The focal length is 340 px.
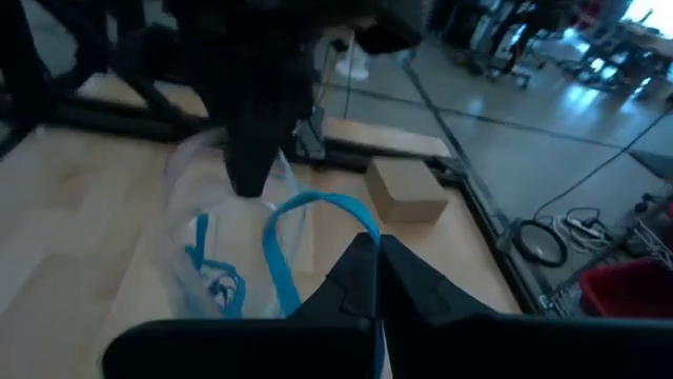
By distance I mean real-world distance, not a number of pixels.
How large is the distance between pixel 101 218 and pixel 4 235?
89mm

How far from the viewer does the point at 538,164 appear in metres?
2.745

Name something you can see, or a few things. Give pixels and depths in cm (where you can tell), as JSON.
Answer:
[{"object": "small cardboard box", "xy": [405, 190], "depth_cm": 54.7}, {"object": "bag", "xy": [210, 253], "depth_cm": 42.0}, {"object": "blue band", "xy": [276, 247]}]

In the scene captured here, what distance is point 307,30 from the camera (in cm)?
16.3

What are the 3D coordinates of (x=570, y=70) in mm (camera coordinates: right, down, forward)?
(3358, -1765, 4926)

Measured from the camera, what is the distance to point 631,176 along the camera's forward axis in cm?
304.6

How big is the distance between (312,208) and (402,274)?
46.7 cm

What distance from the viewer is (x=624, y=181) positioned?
2906 mm

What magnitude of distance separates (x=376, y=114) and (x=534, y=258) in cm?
153.6

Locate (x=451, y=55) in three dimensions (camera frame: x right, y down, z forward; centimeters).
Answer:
(152.8, -186.0, 465.8)

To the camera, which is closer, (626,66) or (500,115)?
(500,115)

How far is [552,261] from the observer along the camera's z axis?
1.802 m

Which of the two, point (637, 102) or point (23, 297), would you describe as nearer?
point (23, 297)

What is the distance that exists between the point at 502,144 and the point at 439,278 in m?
3.133

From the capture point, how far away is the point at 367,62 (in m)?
3.622

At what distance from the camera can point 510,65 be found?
431.5 centimetres

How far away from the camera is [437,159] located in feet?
2.348

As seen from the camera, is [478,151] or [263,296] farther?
[478,151]
